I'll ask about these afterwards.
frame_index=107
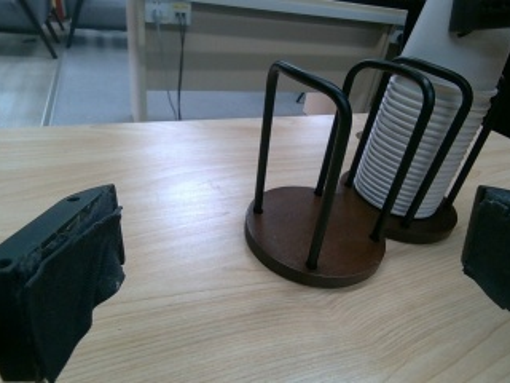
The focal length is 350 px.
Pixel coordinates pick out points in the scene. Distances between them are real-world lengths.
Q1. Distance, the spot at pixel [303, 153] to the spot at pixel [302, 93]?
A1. 242.4 cm.

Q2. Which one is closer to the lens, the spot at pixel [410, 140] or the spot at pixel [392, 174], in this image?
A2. The spot at pixel [410, 140].

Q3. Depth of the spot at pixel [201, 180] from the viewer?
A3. 31.7 cm.

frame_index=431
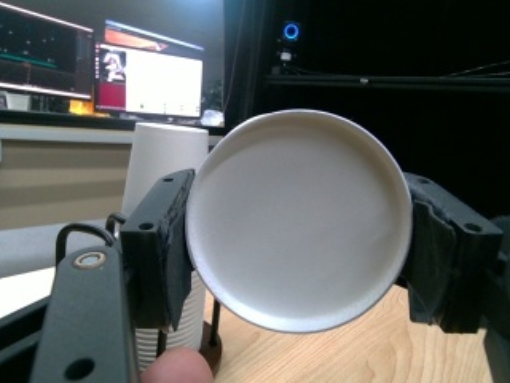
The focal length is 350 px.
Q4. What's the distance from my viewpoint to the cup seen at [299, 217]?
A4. 9.4 cm.

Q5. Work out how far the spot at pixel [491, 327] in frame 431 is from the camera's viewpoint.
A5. 6.9 cm.

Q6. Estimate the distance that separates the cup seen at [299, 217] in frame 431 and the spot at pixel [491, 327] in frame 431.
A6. 4.8 cm.

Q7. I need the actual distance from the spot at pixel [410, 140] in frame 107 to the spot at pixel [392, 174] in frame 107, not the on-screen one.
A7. 5.8 cm.

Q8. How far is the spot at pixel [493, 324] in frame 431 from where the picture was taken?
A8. 6.9 cm.

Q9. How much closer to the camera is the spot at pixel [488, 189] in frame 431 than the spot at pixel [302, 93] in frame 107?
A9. 169.6 cm.

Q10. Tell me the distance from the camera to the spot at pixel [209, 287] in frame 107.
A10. 21.6 cm.

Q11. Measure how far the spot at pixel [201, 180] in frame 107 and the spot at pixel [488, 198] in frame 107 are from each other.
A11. 25.7 cm.

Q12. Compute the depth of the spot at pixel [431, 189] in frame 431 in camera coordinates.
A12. 9.4 cm.

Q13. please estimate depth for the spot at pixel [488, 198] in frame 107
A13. 8.3 cm.

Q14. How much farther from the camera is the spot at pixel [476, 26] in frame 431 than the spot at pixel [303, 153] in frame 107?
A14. 62.8 cm.

